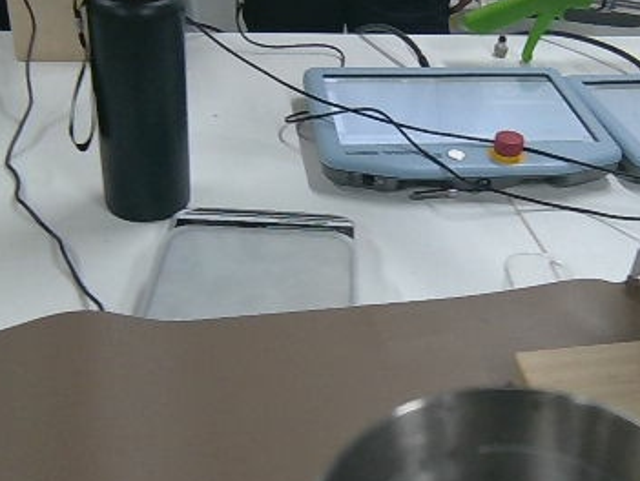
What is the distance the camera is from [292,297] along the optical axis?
1.934 ft

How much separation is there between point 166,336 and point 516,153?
44.5cm

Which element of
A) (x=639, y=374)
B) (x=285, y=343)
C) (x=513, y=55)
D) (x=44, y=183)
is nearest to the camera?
(x=639, y=374)

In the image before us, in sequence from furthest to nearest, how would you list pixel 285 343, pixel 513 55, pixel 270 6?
pixel 270 6
pixel 513 55
pixel 285 343

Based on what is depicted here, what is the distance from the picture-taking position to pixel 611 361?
1.383ft

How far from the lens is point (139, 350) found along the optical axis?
17.09 inches

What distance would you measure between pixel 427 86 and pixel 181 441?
0.61 metres

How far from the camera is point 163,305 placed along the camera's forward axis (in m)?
0.58

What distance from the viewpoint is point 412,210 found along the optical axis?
0.76m

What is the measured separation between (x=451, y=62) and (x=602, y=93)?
0.21 m

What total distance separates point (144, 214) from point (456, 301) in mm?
332

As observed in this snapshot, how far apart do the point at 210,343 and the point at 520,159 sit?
1.445 feet

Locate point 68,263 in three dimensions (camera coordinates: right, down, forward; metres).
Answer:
(-0.189, 0.017, 0.672)

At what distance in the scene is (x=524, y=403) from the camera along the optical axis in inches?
9.89

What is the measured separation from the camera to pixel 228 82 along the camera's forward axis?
3.168ft

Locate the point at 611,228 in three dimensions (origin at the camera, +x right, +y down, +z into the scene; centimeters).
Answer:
(26.7, -1.1, 75.3)

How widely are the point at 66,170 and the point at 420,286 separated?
33.9 cm

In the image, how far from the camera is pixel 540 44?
3.702ft

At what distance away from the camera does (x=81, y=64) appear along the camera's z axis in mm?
978

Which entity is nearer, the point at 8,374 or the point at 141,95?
the point at 8,374

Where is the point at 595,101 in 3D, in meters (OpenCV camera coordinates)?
(0.302, -0.154, 0.906)

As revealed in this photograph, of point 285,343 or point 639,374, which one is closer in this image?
point 639,374
